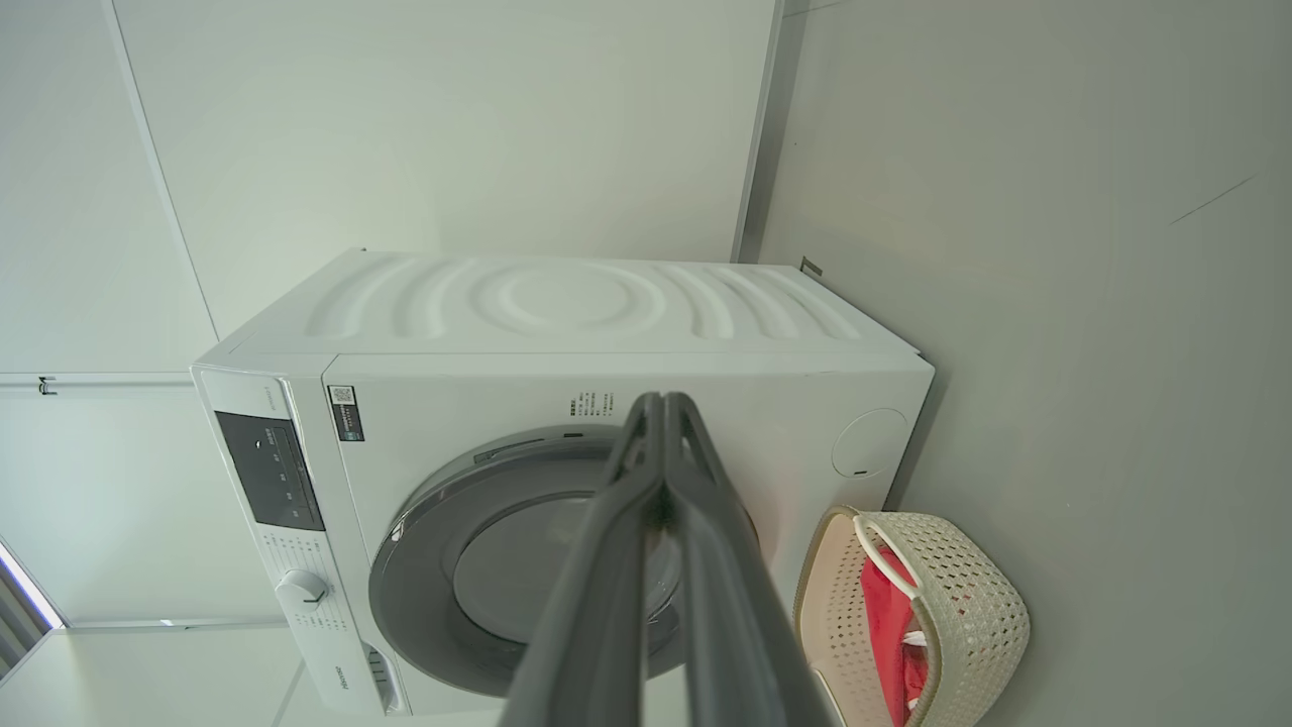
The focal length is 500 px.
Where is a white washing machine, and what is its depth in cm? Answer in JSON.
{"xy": [384, 476], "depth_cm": 45.0}
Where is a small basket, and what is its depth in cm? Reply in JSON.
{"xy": [966, 604], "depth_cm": 42.4}
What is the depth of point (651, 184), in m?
0.929
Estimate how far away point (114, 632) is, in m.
1.181
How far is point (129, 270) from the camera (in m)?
0.824
